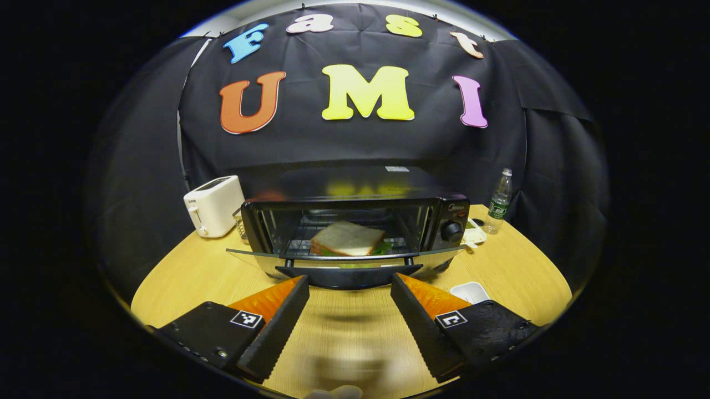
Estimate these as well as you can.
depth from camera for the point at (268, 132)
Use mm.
502
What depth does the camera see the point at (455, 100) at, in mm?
468
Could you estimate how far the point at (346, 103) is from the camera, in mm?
491
